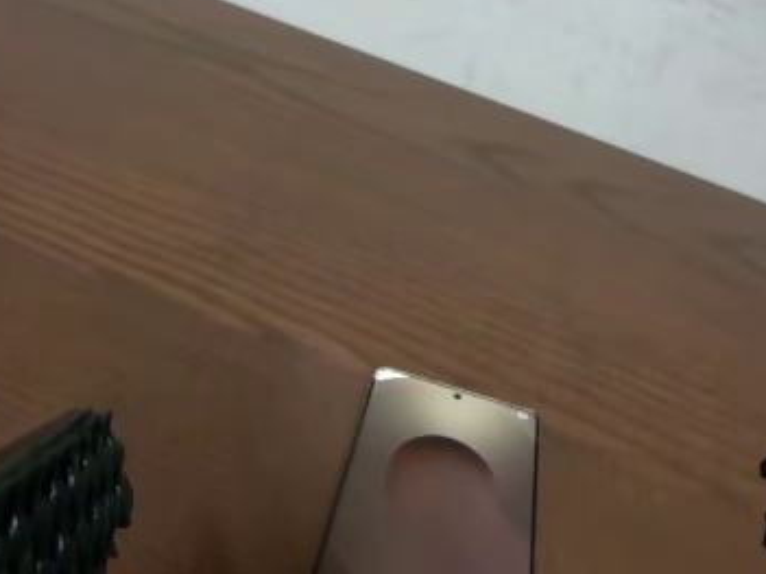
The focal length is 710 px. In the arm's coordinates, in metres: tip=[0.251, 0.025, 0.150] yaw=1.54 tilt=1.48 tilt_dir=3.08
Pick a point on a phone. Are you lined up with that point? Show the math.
Phone: pixel (431, 527)
Where the gripper would land, going straight down: below the image
Gap right in the image ≈ 0.041 m
Gap up in the image ≈ 0.099 m
Image right, in the arm's axes = (cos(yaw), sin(yaw)) = (cos(1.54), sin(1.54)) = (0.031, 1.000)
Image up, in the arm's axes = (-sin(yaw), cos(yaw)) = (-1.000, 0.031)
Move = gap right × image right + gap up × image up = 0.041 × (0.031, 1.000) + 0.099 × (-1.000, 0.031) = (-0.098, 0.044) m
Goal = tip + move = (0.251, 0.025) + (-0.098, 0.044) = (0.153, 0.069) m
Length of the move = √((-0.098)² + 0.044²) = 0.107 m
Lined up (within 0.02 m)? 0.107 ≥ 0.02, so no
